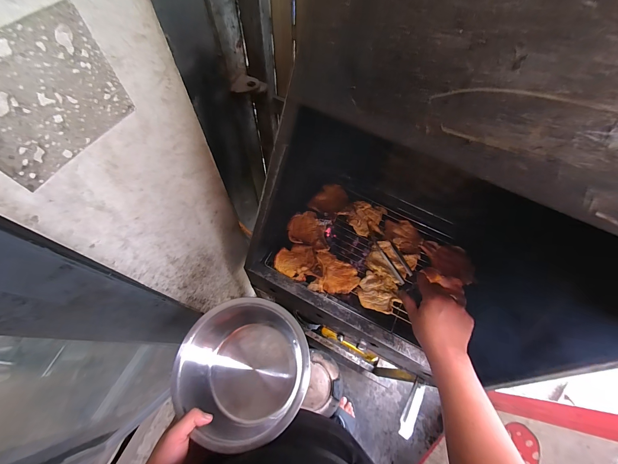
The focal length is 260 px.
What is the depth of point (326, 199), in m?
0.753
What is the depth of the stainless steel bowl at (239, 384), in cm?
48.3
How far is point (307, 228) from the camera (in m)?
0.705
